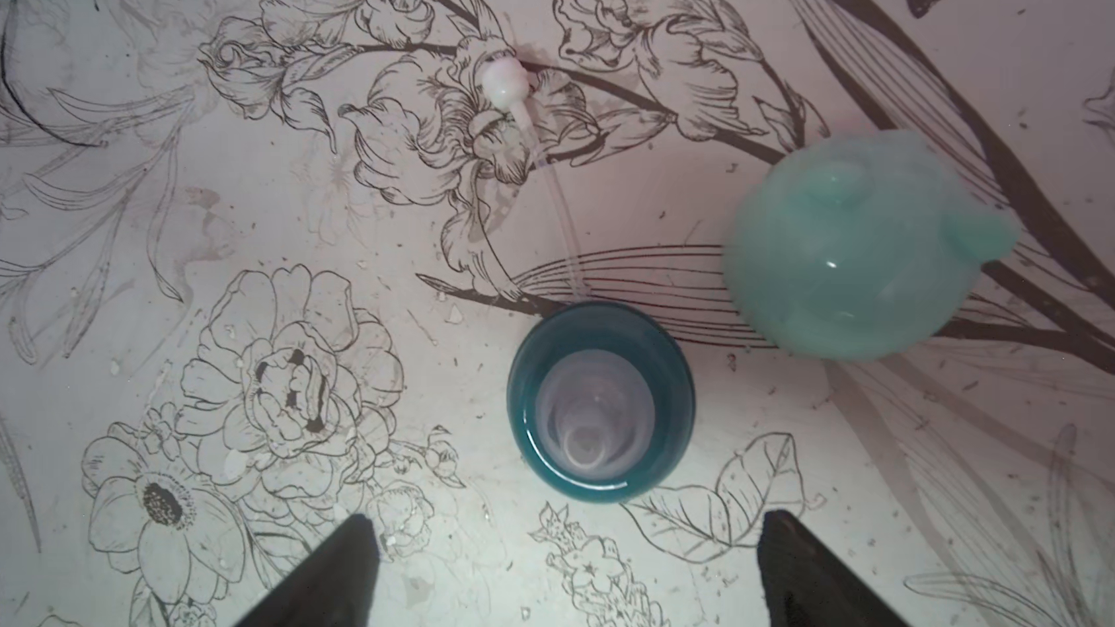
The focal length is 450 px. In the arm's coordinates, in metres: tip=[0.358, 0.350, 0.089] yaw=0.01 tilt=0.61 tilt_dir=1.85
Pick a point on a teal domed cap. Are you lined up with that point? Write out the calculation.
Teal domed cap: pixel (861, 243)
Spot straight below the gripper: (596, 474)
Offset right in the picture ≈ 0.072 m
Offset up in the picture ≈ 0.064 m
Picture right, in the arm's axes = (cos(yaw), sin(yaw)) = (cos(0.01), sin(0.01)) = (1.000, 0.010)
Picture up, in the arm's axes = (-sin(yaw), cos(yaw)) = (-0.010, 1.000)
Move = offset right × picture right + offset up × picture up = 0.072 × (1.000, 0.010) + 0.064 × (-0.010, 1.000) = (0.071, 0.065) m
New position = tip + move = (0.358, 0.350) + (0.071, 0.065) = (0.429, 0.415) m
Length of the move = √(0.071² + 0.065²) = 0.096 m
Lined up (within 0.02 m)? 0.096 ≥ 0.02, so no
